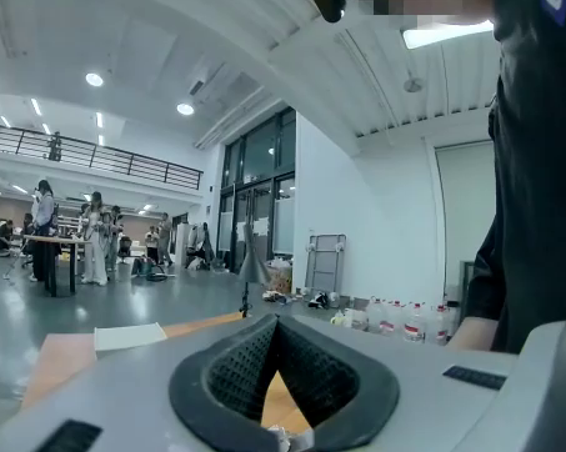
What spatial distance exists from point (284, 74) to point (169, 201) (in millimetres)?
5039

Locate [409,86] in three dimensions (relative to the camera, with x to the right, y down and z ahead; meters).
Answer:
(1.130, -1.230, 1.272)

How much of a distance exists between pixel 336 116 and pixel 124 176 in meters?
5.202

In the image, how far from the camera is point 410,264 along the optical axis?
2.243 meters

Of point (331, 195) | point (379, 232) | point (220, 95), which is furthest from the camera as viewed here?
point (220, 95)

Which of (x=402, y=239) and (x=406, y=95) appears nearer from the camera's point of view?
(x=406, y=95)

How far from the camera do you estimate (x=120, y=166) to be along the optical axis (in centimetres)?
392.0

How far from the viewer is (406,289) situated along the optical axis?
2227mm

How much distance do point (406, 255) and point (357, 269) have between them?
0.716 meters

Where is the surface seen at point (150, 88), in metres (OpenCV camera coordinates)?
(-3.048, -3.230, 3.212)

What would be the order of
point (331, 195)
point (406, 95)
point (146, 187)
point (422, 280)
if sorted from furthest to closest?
point (146, 187)
point (331, 195)
point (422, 280)
point (406, 95)

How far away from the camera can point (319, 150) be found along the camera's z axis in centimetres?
325.2

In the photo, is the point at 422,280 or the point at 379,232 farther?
the point at 379,232

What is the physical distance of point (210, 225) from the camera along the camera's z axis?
493.3 centimetres

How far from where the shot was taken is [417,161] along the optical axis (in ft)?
7.503

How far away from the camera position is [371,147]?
2.707 meters

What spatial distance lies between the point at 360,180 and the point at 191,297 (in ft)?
10.074

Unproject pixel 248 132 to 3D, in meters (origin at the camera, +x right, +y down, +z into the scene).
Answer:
(-0.951, -2.576, 4.828)

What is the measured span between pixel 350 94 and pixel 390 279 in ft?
7.976

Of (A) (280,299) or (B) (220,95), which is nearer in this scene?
(A) (280,299)

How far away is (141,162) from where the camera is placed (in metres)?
4.313

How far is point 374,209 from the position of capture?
2.621 m

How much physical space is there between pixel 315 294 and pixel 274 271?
82.1 cm
